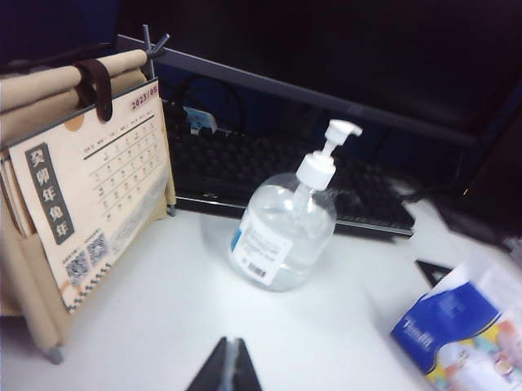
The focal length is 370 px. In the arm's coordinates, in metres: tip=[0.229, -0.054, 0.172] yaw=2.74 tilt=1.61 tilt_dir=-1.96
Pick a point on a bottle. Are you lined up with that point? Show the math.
Bottle: pixel (287, 224)
Spot straight below the gripper: below the image
Offset right in the image ≈ 0.055 m
Offset up in the image ≈ 0.211 m
Image right, in the arm's axes = (cos(yaw), sin(yaw)) = (cos(2.74), sin(2.74)) = (-0.920, 0.391)
Image up, in the arm's axes = (-sin(yaw), cos(yaw)) = (-0.391, -0.920)
Move = offset right * image right + offset up * image up = 0.055 * (-0.920, 0.391) + 0.211 * (-0.391, -0.920) = (-0.133, -0.173) m
Goal = tip + move = (0.229, -0.054) + (-0.133, -0.173) = (0.096, -0.227) m
Distance to move = sqrt((-0.133)^2 + (-0.173)^2) = 0.218 m
Lined up (within 0.02 m)? 0.218 >= 0.02, so no
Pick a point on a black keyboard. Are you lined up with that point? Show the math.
Black keyboard: pixel (220, 167)
Spot straight below the gripper: below the image
Offset right in the image ≈ -0.015 m
Offset up in the image ≈ 0.339 m
Image right, in the arm's axes = (cos(yaw), sin(yaw)) = (cos(2.74), sin(2.74)) = (-0.920, 0.391)
Image up, in the arm's axes = (-sin(yaw), cos(yaw)) = (-0.391, -0.920)
Move = offset right * image right + offset up * image up = -0.015 * (-0.920, 0.391) + 0.339 * (-0.391, -0.920) = (-0.119, -0.318) m
Goal = tip + move = (0.229, -0.054) + (-0.119, -0.318) = (0.110, -0.372) m
Distance to move = sqrt((-0.119)^2 + (-0.318)^2) = 0.340 m
Lined up (within 0.02 m)? 0.340 >= 0.02, so no
